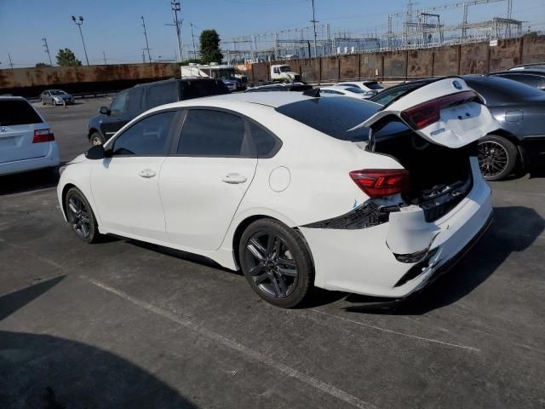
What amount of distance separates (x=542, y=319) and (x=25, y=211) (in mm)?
6883

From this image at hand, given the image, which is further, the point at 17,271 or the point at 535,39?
the point at 535,39

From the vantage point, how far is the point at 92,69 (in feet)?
166

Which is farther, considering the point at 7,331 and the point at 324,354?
the point at 7,331

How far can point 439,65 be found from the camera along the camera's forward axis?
34938 millimetres

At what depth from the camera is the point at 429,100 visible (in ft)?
9.78

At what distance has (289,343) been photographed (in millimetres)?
3014

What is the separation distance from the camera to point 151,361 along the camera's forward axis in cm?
293

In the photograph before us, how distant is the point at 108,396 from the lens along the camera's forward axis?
104 inches

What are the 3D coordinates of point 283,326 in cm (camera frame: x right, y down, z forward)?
(8, 88, 322)

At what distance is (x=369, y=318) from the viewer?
3.27m

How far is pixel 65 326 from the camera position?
11.3 feet

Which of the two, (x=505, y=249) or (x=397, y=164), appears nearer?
(x=397, y=164)

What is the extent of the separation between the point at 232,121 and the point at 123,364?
198 cm

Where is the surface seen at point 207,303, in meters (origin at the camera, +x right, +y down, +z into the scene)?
(-0.53, 0.81, 3.65)

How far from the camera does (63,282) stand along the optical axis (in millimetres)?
4258

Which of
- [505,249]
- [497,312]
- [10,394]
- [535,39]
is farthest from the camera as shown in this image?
[535,39]

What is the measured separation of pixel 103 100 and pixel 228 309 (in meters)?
46.0

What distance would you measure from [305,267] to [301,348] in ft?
1.78

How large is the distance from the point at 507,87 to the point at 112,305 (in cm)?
612

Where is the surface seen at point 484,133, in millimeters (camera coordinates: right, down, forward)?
(1572, -528, 3328)

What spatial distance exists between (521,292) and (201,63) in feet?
251

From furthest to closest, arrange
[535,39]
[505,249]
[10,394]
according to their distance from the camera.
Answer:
[535,39] → [505,249] → [10,394]
